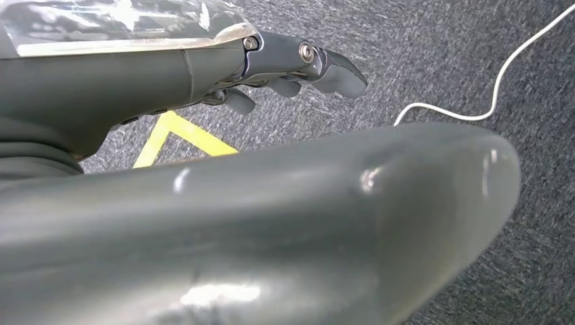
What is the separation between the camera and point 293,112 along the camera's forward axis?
996 mm

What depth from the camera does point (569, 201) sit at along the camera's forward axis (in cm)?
93.9

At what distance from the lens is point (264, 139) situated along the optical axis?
1010 mm

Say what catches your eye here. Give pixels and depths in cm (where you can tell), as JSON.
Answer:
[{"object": "yellow floor marking", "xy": [169, 123], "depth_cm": 103.6}, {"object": "white cable", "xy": [498, 83]}]

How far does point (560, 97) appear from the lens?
0.918 meters

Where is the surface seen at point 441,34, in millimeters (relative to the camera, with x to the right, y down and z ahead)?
(500, -422, 944)

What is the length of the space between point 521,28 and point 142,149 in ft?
4.360

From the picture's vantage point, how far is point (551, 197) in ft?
3.090

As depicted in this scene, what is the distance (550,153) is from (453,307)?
59.5 cm

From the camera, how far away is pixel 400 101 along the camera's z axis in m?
0.970

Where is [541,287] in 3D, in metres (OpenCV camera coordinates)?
(0.843, 0.408, 0.965)

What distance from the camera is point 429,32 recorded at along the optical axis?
94.6cm

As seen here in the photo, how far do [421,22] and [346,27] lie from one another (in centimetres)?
24.3

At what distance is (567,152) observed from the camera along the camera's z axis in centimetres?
92.8

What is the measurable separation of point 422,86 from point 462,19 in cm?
24.2
